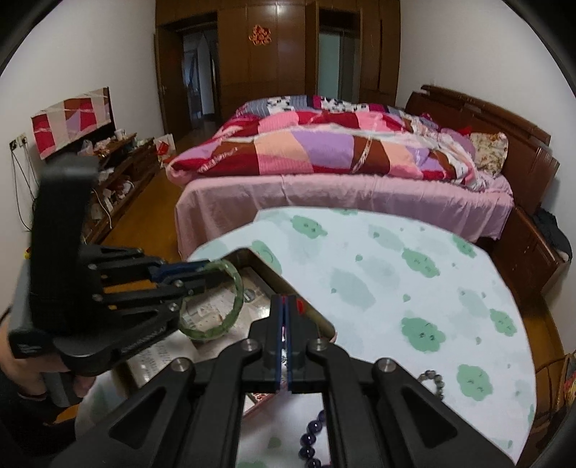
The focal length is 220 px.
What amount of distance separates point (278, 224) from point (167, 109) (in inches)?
132.23

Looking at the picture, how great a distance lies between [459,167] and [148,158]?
250.7 cm

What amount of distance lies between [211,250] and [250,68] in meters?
3.133

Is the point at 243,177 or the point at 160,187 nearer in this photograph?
the point at 243,177

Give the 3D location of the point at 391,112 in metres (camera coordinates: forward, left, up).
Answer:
(1.697, -1.092, 1.325)

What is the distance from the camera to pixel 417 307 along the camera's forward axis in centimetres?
24.0

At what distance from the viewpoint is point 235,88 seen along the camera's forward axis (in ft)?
8.082

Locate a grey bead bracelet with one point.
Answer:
(437, 380)

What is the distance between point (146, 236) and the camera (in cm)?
127.9

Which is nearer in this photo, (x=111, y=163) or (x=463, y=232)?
(x=463, y=232)

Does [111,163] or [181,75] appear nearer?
[111,163]

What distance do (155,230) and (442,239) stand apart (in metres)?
1.524

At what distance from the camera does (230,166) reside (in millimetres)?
796

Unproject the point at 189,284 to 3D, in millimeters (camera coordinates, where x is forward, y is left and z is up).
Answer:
(156, 70, -30)

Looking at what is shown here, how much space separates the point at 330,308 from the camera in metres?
0.252

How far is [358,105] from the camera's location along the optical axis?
1754 millimetres

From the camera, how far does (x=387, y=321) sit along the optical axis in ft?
0.761

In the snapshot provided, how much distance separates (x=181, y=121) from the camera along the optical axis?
2.993m
